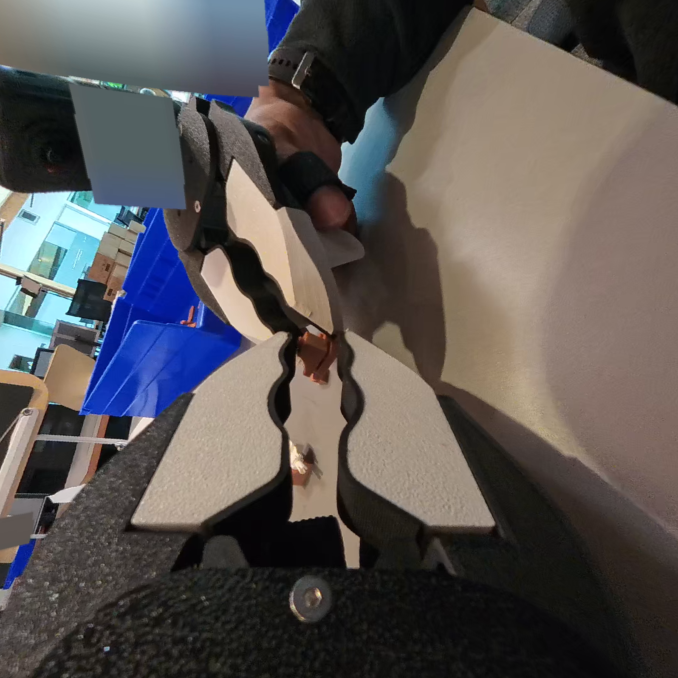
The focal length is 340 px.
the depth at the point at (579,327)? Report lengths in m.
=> 0.130
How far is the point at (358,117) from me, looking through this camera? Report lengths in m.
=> 0.256
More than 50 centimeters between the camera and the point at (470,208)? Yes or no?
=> no
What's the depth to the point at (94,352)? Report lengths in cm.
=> 270.0
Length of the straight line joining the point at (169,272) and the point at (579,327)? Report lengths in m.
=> 0.526
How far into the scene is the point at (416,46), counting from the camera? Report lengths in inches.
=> 10.0
